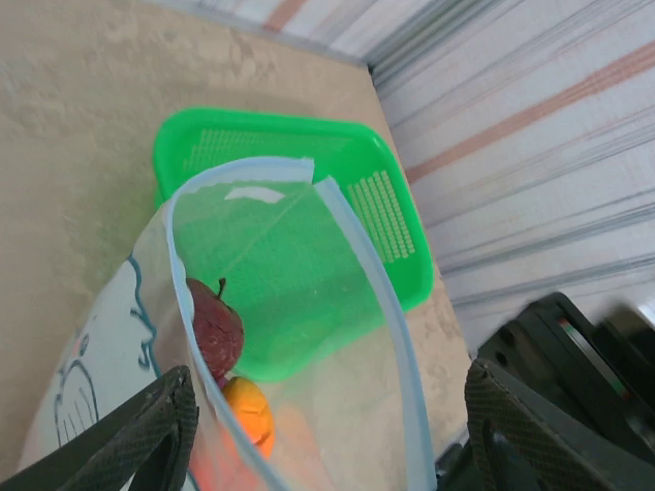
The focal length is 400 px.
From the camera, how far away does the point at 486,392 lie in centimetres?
8.5

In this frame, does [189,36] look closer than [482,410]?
No

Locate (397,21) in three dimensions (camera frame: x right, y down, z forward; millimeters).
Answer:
(137, -440, 782)

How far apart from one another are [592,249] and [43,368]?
30.74 inches

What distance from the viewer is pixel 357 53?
2.774ft

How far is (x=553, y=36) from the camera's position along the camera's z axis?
680mm

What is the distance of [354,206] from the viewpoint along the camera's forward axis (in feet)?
2.111

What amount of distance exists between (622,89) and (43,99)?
78.8 cm

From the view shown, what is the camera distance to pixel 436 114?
83.4 cm

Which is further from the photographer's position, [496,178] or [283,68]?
[496,178]

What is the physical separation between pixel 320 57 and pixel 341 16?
7.9cm

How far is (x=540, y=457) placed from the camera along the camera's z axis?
68 millimetres

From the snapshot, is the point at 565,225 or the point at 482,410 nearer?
the point at 482,410

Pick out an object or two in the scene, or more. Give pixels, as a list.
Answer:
- zip-top bag (111,348)

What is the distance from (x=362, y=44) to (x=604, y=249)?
59.5 cm

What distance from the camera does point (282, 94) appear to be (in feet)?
2.056

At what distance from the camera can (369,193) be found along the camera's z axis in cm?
62.6

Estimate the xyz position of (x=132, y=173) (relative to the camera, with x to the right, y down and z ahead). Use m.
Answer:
(-0.204, -0.076, 0.417)
